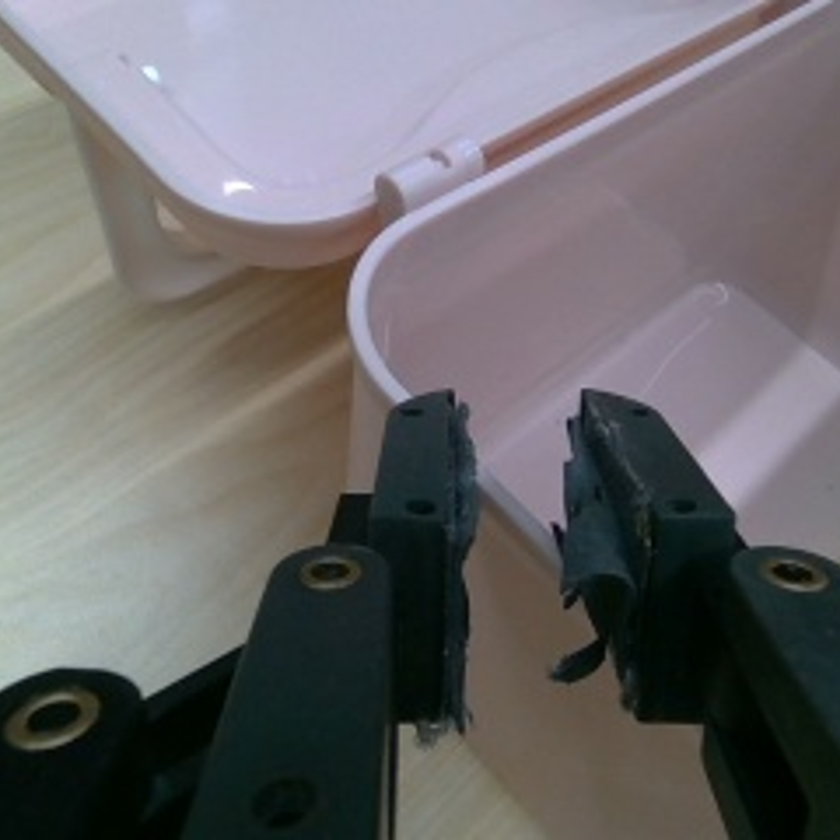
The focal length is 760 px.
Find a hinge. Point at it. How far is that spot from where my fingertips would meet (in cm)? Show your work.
Where the fingertips would meet: at (524, 463), depth ≈ 11.2 cm
Hinge: at (428, 169), depth ≈ 12.5 cm
Ahead = object depth - fingertip depth = 12.5 - 11.2 = 1.3 cm
Right of the fingertips ≈ -1.4 cm
Down from the fingertips ≈ -4.8 cm
Straight-line distance = sqrt(ahead^2 + right^2 + down^2) = sqrt(1.3^2 + (-1.4)^2 + (-4.8)^2) = 5.2 cm
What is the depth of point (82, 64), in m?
0.173
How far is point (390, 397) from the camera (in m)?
0.096
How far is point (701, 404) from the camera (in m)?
0.282
